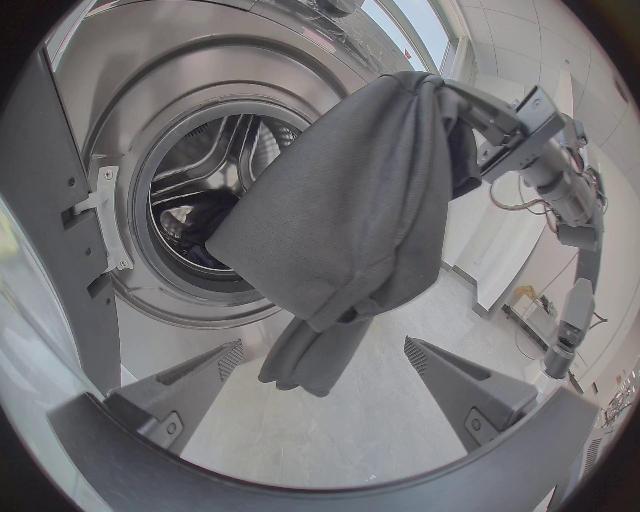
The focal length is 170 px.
| deeper of point (388, 223) and point (261, 399) | point (261, 399) |
| Euclidean distance point (201, 152) to point (188, 185) (millimetres) | 92 |
| point (248, 103) observed depth (millimetres) | 141 |
| point (188, 185) range from camera (millimetres) | 362 |
| point (220, 243) distance from lens (millimetres) | 117 |
| estimated 3D distance, point (248, 103) to point (388, 223) (millimetres) | 192 |
| point (356, 314) camera depth (millimetres) | 130 |
